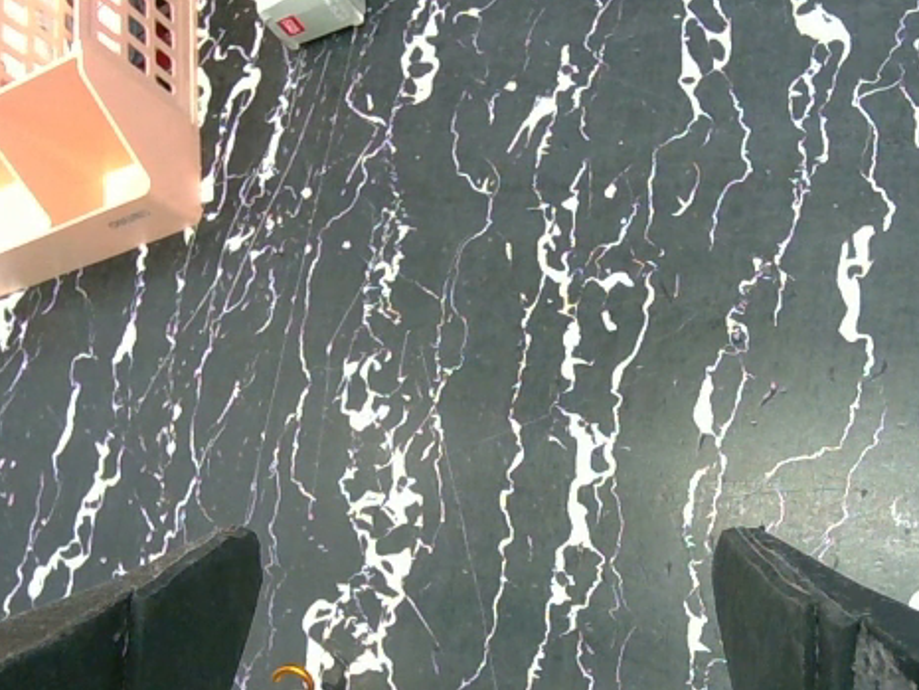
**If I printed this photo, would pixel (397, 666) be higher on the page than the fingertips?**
no

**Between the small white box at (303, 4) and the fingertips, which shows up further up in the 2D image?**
the small white box at (303, 4)

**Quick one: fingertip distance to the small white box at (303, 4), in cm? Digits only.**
42.8

